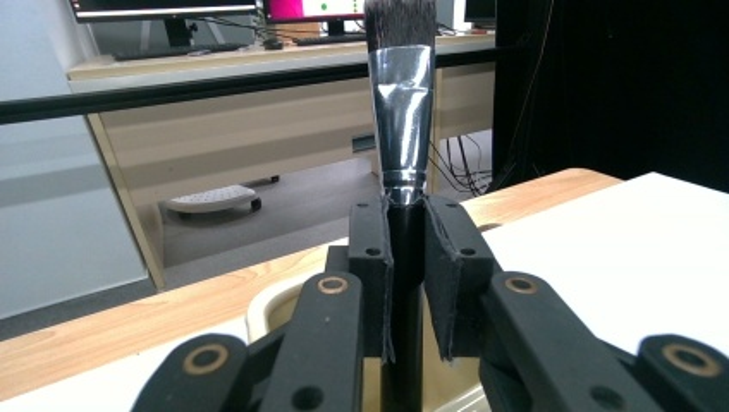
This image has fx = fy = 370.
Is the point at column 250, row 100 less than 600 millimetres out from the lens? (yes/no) no
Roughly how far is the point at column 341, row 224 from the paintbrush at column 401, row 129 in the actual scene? roughly 156.9 centimetres
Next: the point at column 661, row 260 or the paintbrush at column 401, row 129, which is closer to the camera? the paintbrush at column 401, row 129
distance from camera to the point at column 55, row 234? roughly 109.0 centimetres
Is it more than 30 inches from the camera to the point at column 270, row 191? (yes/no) yes
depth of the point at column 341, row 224 roughly 166.0 centimetres
